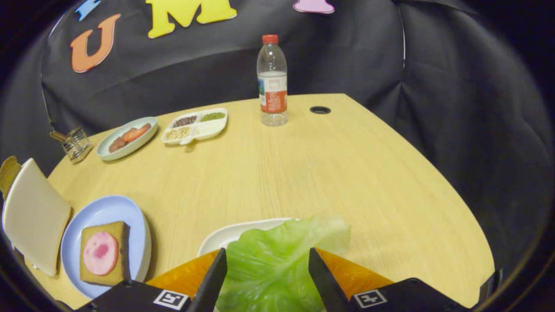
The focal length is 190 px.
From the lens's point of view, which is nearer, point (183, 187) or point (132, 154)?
point (183, 187)

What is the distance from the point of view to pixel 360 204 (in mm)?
232

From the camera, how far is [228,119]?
1.606 ft

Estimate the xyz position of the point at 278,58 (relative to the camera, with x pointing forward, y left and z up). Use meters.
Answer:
(0.337, -0.004, 0.229)

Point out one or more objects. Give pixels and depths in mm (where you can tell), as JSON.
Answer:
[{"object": "water bottle", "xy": [272, 82]}, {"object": "table", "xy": [304, 170], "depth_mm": 304}]

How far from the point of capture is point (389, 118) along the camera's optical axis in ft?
2.481

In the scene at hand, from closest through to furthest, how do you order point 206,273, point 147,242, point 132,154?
point 206,273 < point 147,242 < point 132,154

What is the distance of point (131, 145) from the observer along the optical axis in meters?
0.358

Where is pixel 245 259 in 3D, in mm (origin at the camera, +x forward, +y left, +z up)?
(145, 28, -105)

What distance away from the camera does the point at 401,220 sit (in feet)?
0.652

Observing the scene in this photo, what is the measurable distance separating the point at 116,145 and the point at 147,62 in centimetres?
42.8

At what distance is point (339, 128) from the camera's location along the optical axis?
0.414m

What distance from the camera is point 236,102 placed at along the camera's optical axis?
600 millimetres

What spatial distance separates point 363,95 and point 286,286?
84.7 cm

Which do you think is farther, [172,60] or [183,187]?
[172,60]

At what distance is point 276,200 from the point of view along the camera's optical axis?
0.254 m

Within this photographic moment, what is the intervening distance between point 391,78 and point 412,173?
63.1 centimetres

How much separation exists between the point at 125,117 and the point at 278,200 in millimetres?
818
